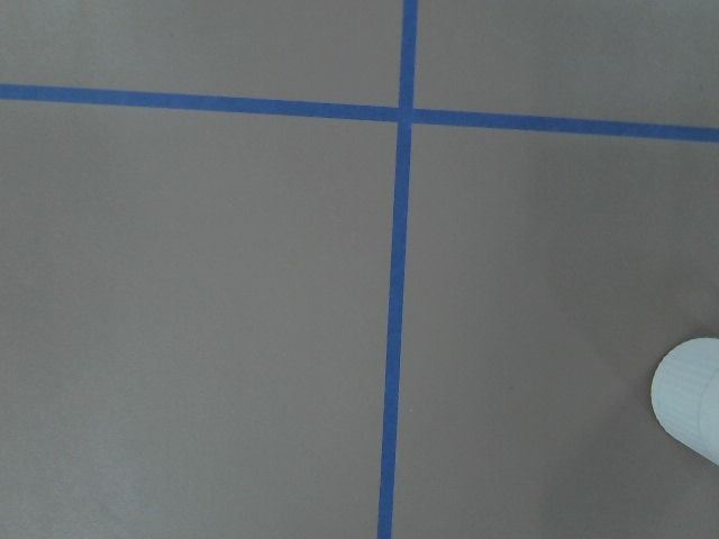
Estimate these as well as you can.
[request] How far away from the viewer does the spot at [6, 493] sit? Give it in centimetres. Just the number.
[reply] 35.1
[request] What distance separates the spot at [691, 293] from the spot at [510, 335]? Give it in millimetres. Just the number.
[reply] 131
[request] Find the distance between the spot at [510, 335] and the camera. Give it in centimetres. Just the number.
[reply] 36.0
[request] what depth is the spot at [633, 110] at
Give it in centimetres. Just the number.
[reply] 35.7
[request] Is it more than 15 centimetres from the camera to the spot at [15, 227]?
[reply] yes
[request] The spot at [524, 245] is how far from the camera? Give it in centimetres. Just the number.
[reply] 35.8
